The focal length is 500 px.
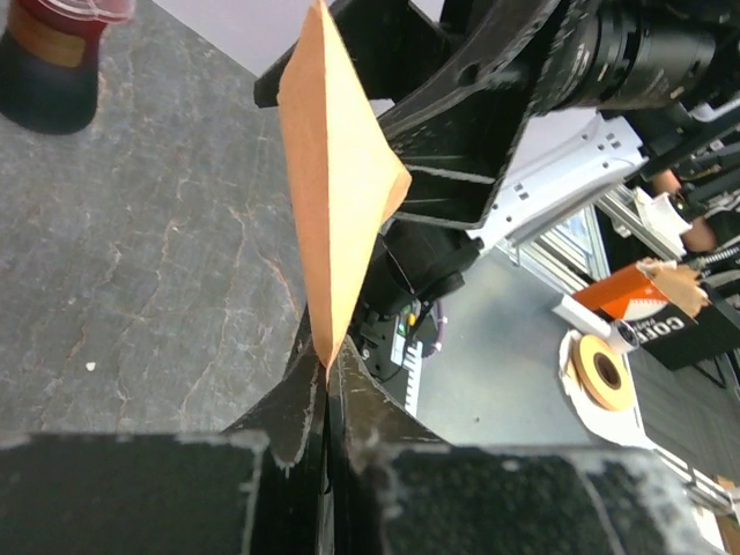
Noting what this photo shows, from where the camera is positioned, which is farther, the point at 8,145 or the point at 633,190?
the point at 633,190

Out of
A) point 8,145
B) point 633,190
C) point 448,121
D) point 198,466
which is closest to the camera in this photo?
point 198,466

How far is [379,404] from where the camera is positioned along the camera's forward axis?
89 mm

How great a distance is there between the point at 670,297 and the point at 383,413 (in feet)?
2.75

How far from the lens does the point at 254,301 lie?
1.592 feet

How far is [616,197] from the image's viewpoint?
4.152ft

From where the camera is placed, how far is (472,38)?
0.583 ft

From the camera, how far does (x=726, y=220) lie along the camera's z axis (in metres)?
1.29

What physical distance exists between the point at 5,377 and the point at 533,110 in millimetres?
361

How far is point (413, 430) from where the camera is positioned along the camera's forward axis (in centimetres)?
7.7

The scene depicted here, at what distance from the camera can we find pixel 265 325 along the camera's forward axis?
18.84 inches

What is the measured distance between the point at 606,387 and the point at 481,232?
427mm

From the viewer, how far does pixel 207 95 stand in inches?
23.20

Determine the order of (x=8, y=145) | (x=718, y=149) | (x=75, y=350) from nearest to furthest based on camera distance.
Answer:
1. (x=75, y=350)
2. (x=8, y=145)
3. (x=718, y=149)

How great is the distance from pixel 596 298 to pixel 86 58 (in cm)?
78.0

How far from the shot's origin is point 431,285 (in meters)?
0.49

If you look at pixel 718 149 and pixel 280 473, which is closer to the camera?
pixel 280 473

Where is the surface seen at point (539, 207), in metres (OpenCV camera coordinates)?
(0.159, -0.066, 0.483)

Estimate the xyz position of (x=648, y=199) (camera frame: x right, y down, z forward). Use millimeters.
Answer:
(719, -203, 1342)

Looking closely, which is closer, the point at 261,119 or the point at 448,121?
the point at 448,121

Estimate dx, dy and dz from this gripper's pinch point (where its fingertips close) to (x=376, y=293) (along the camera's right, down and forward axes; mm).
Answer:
(18, -2, 398)

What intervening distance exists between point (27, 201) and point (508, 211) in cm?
42.2

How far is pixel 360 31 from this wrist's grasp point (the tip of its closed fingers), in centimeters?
17.6

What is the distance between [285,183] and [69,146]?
236 millimetres

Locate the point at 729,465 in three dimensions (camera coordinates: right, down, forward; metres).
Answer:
(1.940, 1.020, 2.822)

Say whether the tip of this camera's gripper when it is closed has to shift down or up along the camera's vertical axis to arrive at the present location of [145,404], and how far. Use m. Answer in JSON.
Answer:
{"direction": "down", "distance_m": 0.079}

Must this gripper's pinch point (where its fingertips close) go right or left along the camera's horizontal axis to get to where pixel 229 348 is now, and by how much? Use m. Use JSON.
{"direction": "left", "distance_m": 0.114}
